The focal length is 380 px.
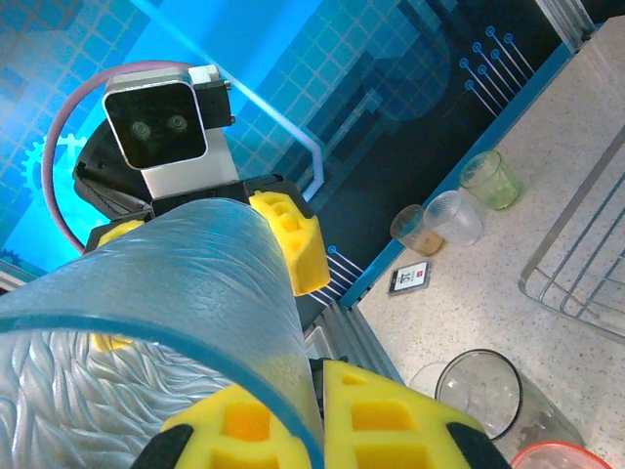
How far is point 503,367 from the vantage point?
32.5 centimetres

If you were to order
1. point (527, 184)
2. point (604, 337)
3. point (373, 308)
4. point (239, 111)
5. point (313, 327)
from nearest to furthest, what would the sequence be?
point (604, 337)
point (527, 184)
point (239, 111)
point (373, 308)
point (313, 327)

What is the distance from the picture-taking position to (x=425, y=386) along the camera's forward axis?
544mm

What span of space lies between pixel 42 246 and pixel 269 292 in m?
0.779

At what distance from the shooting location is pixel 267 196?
0.204 metres

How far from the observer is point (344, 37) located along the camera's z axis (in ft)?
2.206

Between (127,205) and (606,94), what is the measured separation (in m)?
0.695

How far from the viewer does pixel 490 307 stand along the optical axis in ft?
1.753

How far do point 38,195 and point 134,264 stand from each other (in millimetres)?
745

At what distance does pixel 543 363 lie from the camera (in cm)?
43.7

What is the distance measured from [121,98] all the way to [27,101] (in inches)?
23.37

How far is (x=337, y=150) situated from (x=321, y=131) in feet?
0.161

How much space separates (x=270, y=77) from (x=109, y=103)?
0.545 meters

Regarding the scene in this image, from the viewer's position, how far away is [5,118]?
61.2cm

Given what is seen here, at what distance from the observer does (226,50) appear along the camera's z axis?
64.0cm

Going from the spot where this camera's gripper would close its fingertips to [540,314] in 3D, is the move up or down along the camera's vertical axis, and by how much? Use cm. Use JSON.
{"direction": "down", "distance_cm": 6.0}

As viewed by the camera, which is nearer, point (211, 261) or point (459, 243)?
point (211, 261)

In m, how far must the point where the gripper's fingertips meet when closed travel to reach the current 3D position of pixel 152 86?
0.153

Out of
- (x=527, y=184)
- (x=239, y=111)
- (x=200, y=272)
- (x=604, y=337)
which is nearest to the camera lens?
(x=200, y=272)

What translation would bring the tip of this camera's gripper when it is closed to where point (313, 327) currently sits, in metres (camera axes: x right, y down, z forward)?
(-0.001, 0.166, 0.768)

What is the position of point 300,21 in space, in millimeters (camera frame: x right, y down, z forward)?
(-23, -371, 648)

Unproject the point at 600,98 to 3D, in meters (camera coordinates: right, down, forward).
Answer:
(0.448, -0.220, 0.592)

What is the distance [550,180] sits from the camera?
57.7cm

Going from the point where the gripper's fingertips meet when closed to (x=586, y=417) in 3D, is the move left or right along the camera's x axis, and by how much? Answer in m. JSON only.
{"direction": "right", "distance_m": 0.270}

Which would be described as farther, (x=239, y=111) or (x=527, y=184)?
(x=239, y=111)

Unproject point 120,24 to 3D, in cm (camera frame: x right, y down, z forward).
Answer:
(-30.5, -33.7, 59.6)

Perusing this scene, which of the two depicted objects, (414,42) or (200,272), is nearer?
(200,272)
